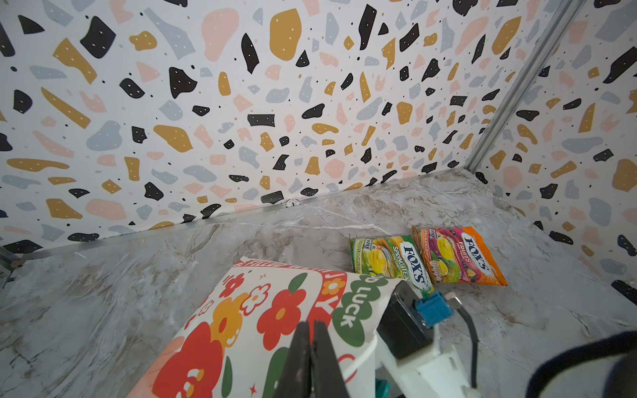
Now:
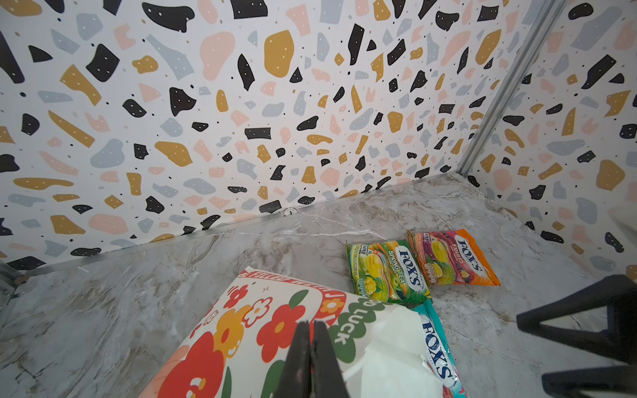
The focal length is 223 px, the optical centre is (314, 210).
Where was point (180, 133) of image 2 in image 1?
[180, 116]
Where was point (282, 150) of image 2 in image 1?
[286, 139]
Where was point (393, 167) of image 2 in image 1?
[399, 161]
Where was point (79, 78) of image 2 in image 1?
[73, 53]
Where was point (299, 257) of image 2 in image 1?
[301, 249]
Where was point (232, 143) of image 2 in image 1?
[234, 129]
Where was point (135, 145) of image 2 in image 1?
[133, 128]
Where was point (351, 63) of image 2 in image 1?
[361, 47]
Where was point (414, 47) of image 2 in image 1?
[428, 33]
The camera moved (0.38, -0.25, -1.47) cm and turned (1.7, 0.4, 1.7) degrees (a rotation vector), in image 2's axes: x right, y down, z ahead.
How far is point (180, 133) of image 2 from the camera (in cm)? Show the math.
In image 1: (180, 116)
Lens distortion: small, but non-square pixels can throw off triangulation
Estimated depth ≈ 40.2 cm
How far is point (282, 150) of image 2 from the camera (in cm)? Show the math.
In image 1: (286, 139)
Lens distortion: small
Corrected for the turn = (286, 139) rotated by (-1.7, -0.4, -1.7) degrees = (283, 147)
Parallax in y = 147 − 150 = -3 px, too small to triangulate
Estimated depth ≈ 50.0 cm
